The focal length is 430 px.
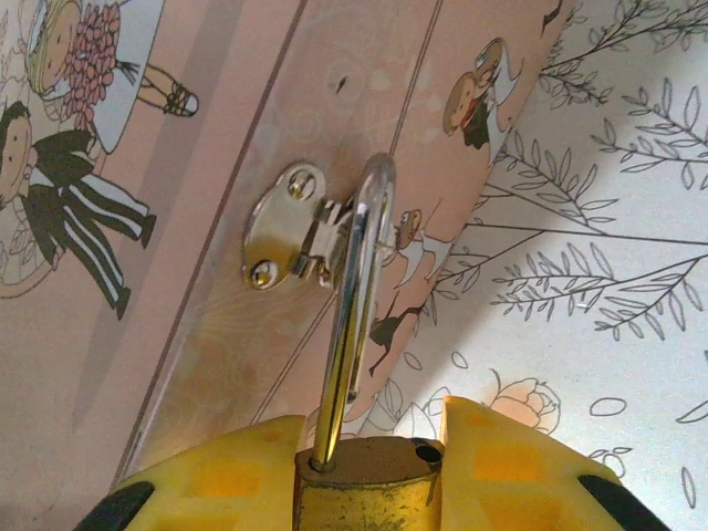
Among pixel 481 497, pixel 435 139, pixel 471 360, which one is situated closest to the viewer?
pixel 481 497

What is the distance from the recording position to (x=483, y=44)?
94mm

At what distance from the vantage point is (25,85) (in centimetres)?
11.5

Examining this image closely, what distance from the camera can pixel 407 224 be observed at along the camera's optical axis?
10.1 centimetres

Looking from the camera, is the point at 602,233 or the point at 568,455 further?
the point at 602,233

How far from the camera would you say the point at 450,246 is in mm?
131

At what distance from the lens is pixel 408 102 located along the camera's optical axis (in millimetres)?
80

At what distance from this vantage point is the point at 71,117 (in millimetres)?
94

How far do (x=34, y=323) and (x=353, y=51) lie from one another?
0.318 feet

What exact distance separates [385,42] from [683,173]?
0.083 m

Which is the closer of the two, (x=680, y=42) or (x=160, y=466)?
(x=160, y=466)

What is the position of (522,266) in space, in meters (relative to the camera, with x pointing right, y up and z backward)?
(0.047, 0.000, -0.122)

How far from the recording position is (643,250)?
0.106 meters

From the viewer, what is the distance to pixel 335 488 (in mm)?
65

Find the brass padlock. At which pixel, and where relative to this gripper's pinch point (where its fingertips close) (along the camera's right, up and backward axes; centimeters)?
(360, 487), offset (-0.1, 0.2, 2.8)

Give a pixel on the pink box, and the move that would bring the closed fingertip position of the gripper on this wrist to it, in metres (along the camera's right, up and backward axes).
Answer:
[222,144], offset (-0.021, 0.053, 0.030)

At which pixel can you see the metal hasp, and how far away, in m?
(290,227), 0.070 m

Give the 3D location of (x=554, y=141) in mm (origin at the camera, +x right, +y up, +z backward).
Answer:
(56, 35, -121)

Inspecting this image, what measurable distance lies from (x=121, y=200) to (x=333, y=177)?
0.132 feet
